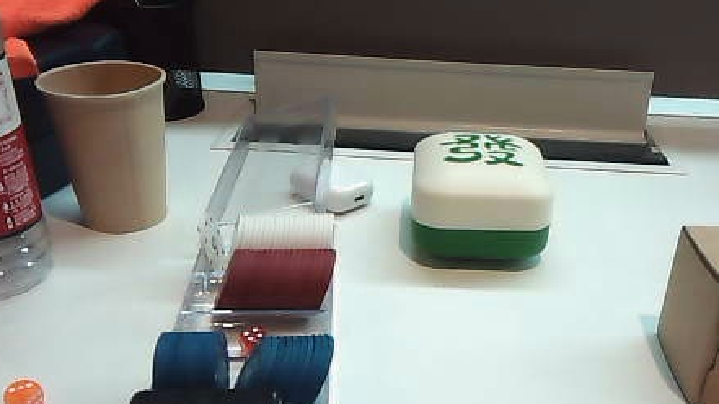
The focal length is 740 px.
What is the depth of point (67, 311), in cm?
40.4
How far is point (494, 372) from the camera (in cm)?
37.3
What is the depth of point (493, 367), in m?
0.376
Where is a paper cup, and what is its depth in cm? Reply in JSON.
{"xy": [105, 103], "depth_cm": 43.2}
